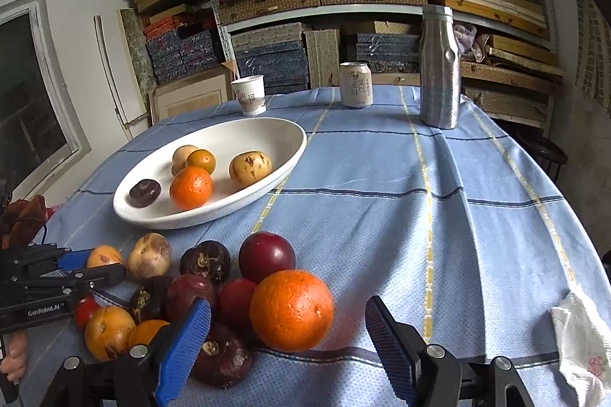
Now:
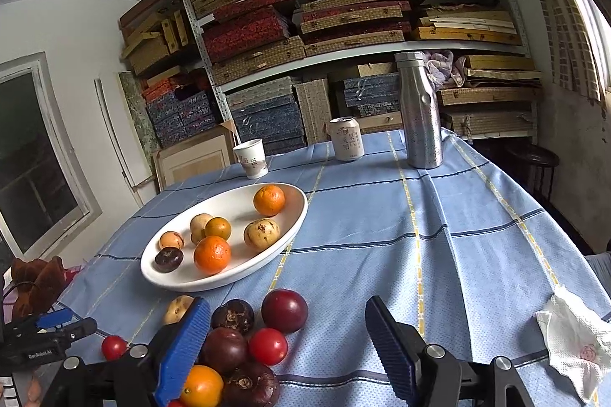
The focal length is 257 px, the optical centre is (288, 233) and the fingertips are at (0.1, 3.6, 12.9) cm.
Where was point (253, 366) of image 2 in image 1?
[222, 326]
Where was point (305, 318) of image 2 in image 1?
[291, 270]
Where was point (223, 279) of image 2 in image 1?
[199, 216]
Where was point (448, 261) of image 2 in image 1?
[464, 227]
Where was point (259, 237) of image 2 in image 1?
[245, 170]
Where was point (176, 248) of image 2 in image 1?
[154, 181]
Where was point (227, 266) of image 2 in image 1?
[206, 201]
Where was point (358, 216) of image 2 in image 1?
[362, 162]
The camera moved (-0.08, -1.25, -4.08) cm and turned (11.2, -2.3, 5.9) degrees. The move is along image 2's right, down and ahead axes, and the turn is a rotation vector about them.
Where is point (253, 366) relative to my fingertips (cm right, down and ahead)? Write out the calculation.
Same point in image 1: (222, 326)
Lens distortion: too large to triangulate
Estimated depth ≈ 17.1 cm
Right of the camera ≈ -2.6 cm
Down from the camera ≈ 9.8 cm
From the fingertips = (right, down, depth) - fingertips = (-2.6, 9.8, 17.1) - (0.1, 3.6, 12.9) = (-2.7, 6.2, 4.2) cm
Is that point where the fingertips would close? no
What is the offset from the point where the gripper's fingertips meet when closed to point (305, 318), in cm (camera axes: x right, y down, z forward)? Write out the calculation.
Same point in image 1: (291, 270)
Lens distortion: small
With the camera's turn undone = (291, 270) rotated by (-11.2, 2.3, -5.9) degrees = (308, 322)
Parallax in y = 322 - 318 = 4 px, too small to triangulate
Estimated depth ≈ 20.8 cm
Right of the camera ≈ 1.4 cm
Down from the camera ≈ 7.2 cm
From the fingertips = (right, down, depth) - fingertips = (1.4, 7.2, 20.8) - (0.1, 3.6, 12.9) = (1.3, 3.6, 7.9) cm
Is that point where the fingertips would close? no
